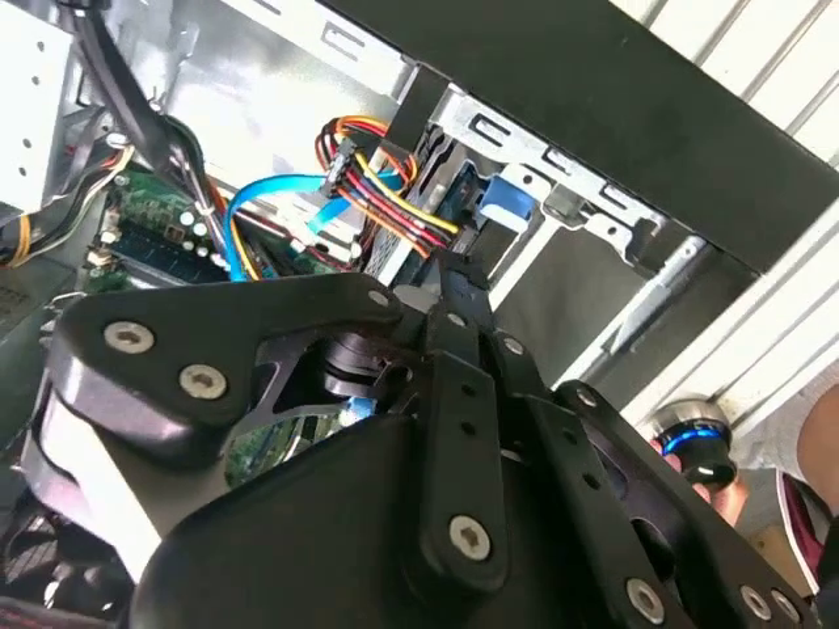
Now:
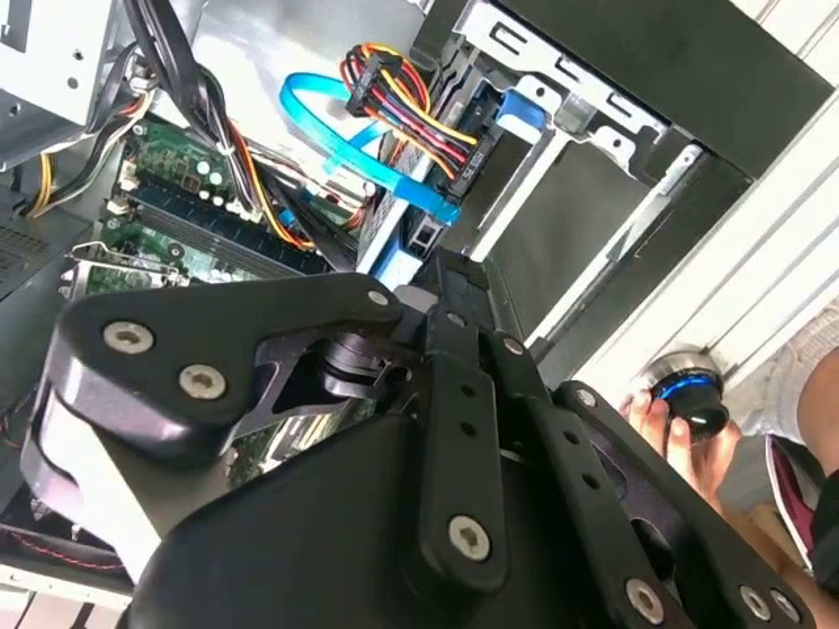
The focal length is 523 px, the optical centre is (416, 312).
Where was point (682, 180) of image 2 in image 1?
[683, 272]
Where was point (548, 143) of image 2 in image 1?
[537, 229]
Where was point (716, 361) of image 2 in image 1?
[724, 409]
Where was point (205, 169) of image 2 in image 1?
[189, 220]
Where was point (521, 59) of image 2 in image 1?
[503, 151]
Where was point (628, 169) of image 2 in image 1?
[625, 256]
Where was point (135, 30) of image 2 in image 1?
[102, 98]
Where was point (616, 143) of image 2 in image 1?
[612, 230]
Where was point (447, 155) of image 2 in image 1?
[427, 242]
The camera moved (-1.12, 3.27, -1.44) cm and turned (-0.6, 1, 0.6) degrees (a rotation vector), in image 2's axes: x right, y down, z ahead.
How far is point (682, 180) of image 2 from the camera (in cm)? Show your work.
Same point in image 1: (683, 272)
Lens distortion: small
With the camera's turn undone = (683, 272) rotated by (0.6, -1, -0.6) degrees = (671, 264)
Parallax in y = 264 − 180 = 84 px
Pixels from centre = 264 − 312 = -48 px
Depth = (focal length × move down − pixels from centre × move ahead) ÷ parallax = (523 × 3.27 − (-48) × (-1.44)) ÷ 84 = (1710.21 − 69.12) ÷ 84 = 1641.09 ÷ 84 = 19.5 cm
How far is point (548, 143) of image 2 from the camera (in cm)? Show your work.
Same point in image 1: (537, 229)
Lens distortion: small
With the camera's turn undone = (537, 229) rotated by (0.6, -1, -0.6) degrees = (527, 222)
Parallax in y = 222 − 143 = 79 px
Pixels from centre = 222 − 312 = -90 px
Depth = (focal length × move down − pixels from centre × move ahead) ÷ parallax = (523 × 3.27 − (-90) × (-1.44)) ÷ 79 = (1710.21 − 129.6) ÷ 79 = 1580.61 ÷ 79 = 20.0 cm
